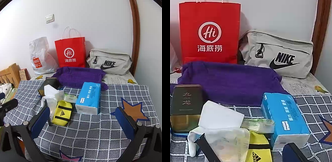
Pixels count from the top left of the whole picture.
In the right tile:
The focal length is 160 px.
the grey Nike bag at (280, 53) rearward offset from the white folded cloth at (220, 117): 0.36 meters.
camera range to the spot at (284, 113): 0.37 meters.
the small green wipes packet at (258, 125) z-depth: 0.30 meters.
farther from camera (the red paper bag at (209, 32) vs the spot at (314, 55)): The spot at (314, 55).
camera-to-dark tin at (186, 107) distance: 0.32 meters.
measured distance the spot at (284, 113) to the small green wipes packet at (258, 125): 0.09 meters.
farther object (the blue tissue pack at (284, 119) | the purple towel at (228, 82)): The purple towel.
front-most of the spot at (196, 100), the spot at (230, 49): The spot at (196, 100).
